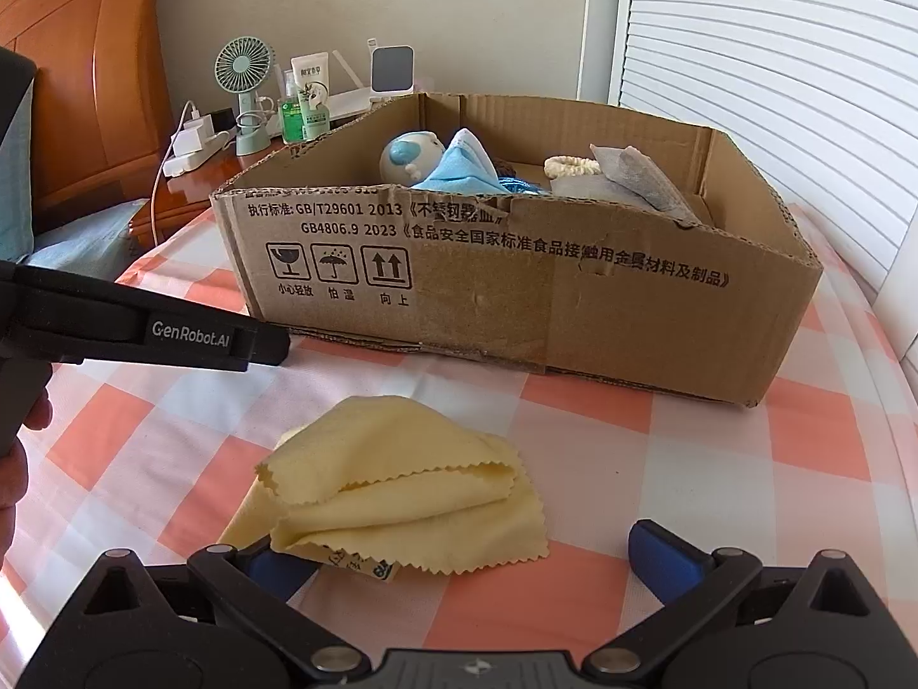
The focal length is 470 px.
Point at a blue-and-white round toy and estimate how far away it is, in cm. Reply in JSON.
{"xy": [410, 156], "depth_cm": 25.8}
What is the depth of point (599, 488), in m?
0.169
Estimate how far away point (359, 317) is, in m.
0.207
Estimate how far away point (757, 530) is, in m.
0.151
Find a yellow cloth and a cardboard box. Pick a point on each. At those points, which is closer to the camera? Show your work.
Yellow cloth: at (385, 480), depth ≈ 11.9 cm
Cardboard box: at (533, 282), depth ≈ 17.0 cm
Compare the depths: 11.9 < 17.0
Answer: yellow cloth
